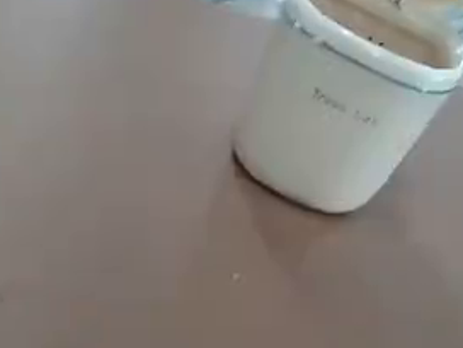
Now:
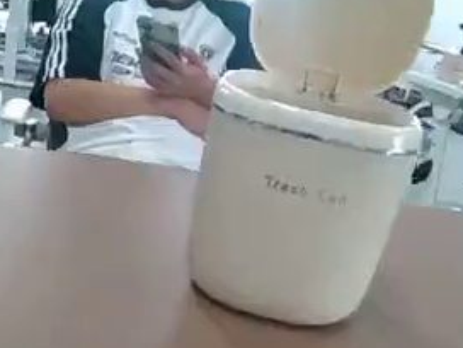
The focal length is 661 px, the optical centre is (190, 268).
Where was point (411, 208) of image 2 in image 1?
[453, 92]
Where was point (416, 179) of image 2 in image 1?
out of view
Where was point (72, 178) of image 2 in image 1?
[141, 11]
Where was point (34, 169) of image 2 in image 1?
out of view
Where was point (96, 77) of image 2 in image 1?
out of view
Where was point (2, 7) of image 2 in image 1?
out of view
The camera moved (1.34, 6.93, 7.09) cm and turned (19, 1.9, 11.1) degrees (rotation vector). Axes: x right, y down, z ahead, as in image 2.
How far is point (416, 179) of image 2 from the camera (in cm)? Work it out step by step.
Match in image 1: out of view, so can't triangulate
Depth: about 243.4 cm
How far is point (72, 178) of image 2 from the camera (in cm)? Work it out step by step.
Match in image 1: (141, 11)
Lens distortion: small
With the camera's turn undone = (141, 11) rotated by (-19, -1.9, -11.1) degrees = (98, 255)
Disparity in y = 255 - 178 = 77 px
Pixels from centre = 255 - 268 = -13 px
Depth = (focal length * move down - pixels from centre * move ahead) / disparity = (661 * 6.93 - (-13) * 7.09) / 77 = (4580.73 - (-92.17)) / 77 = 4672.9 / 77 = 60.7 cm
